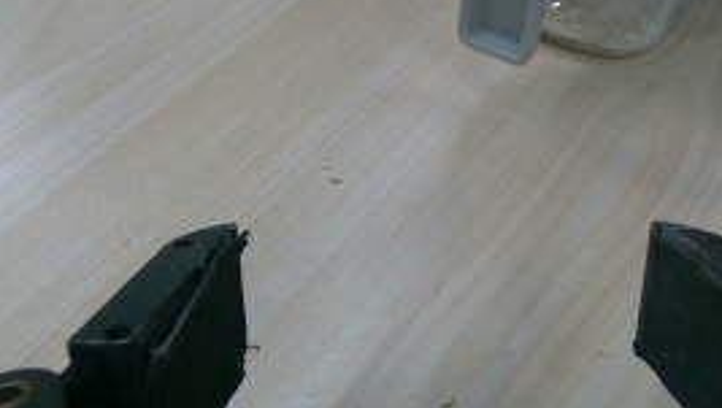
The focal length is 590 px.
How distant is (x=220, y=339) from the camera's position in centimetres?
8.6

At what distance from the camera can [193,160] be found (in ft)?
0.589

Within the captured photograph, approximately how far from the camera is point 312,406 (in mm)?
134

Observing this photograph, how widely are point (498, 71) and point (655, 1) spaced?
1.99 inches

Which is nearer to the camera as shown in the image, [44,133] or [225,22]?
[44,133]

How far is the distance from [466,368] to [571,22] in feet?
0.387

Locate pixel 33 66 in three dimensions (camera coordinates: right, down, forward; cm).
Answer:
(-11.3, -4.8, 21.1)

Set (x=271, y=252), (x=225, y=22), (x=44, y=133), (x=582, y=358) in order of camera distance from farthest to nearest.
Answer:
(x=225, y=22), (x=44, y=133), (x=271, y=252), (x=582, y=358)

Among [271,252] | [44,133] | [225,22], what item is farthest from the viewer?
[225,22]

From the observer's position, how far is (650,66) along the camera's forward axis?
18.5cm

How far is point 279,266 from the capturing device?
156mm

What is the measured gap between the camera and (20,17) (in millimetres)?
228

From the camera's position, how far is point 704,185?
0.157 metres

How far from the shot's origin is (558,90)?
7.18 inches

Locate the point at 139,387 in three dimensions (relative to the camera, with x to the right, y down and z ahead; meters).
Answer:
(-0.024, 0.020, 0.066)

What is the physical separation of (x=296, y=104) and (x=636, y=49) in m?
0.112

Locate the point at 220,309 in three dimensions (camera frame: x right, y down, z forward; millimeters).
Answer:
(-20, 15, 86)

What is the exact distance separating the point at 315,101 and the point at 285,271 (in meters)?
0.061

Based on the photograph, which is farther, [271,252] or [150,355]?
[271,252]

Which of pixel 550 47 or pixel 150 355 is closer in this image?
pixel 150 355

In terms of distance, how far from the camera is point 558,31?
0.190 m

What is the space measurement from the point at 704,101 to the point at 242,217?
143 millimetres

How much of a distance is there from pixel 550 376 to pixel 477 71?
102 mm
